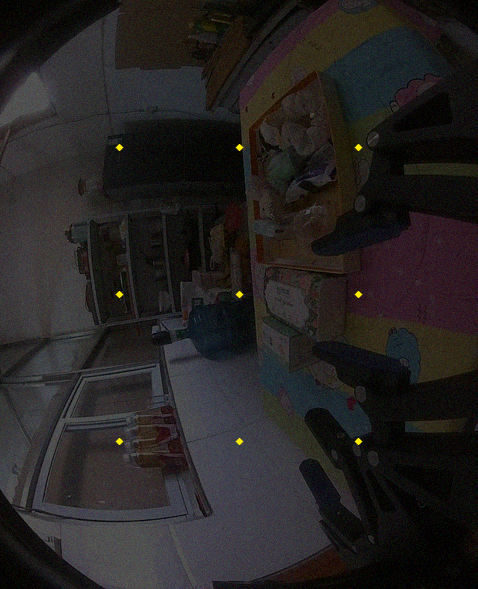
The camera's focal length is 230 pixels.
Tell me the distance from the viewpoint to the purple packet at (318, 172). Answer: 24.7 cm
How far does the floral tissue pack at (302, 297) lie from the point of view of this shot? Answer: 29.3 cm
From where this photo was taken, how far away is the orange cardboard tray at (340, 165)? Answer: 22.2 cm
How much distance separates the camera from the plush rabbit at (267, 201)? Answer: 31.4 cm
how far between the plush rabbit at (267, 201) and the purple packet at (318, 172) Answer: 9.3 cm
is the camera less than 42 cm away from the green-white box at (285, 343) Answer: Yes
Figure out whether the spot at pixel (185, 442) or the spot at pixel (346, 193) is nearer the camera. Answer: The spot at pixel (346, 193)
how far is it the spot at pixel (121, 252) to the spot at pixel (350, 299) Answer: 230.6 cm
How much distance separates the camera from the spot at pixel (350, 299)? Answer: 28.8 cm
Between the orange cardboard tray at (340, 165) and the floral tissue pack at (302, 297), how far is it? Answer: 17.7 cm
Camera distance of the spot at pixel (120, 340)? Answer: 186.6 cm
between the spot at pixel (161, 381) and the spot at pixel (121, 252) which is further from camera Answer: The spot at pixel (121, 252)
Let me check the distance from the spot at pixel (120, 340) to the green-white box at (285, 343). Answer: 207.6 cm
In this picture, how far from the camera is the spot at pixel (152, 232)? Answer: 206.9 cm
